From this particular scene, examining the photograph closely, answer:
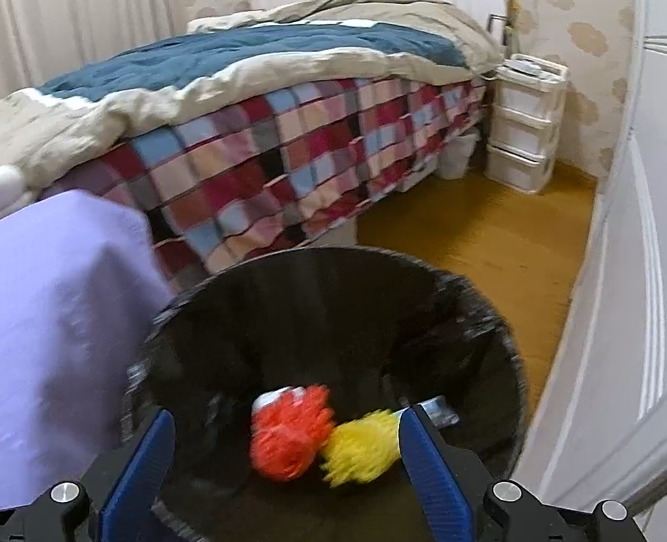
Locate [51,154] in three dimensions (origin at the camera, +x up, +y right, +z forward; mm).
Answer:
(156, -339, 385)

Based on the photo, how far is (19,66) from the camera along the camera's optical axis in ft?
4.169

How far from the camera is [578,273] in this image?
1190mm

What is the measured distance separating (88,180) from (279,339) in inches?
13.36

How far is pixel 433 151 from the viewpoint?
49.64 inches

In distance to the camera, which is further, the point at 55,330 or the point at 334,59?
the point at 334,59

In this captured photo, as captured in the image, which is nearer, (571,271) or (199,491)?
(199,491)

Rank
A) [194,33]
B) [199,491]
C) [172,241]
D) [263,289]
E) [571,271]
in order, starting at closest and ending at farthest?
[199,491], [263,289], [172,241], [571,271], [194,33]

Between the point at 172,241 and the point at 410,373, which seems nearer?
the point at 410,373

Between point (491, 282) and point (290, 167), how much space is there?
73.6 cm

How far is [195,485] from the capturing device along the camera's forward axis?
8.46 inches

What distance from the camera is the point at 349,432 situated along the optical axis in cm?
28.0

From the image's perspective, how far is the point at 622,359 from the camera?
331 millimetres

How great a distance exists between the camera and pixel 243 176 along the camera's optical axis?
66.2 cm

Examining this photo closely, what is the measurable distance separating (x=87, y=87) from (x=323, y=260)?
84.3 centimetres

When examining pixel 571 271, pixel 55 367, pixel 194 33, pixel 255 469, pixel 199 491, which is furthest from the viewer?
pixel 194 33

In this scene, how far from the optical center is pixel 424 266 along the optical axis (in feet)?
1.067

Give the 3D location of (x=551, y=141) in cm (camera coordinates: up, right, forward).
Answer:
(59.0, 97.4, 151.1)

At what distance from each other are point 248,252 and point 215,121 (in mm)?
248

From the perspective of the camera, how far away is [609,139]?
4.894 feet

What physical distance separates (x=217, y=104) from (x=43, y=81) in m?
1.671

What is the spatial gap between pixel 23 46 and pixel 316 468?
7.061ft

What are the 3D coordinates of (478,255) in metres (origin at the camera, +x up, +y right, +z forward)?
(0.059, 0.483, 1.263)
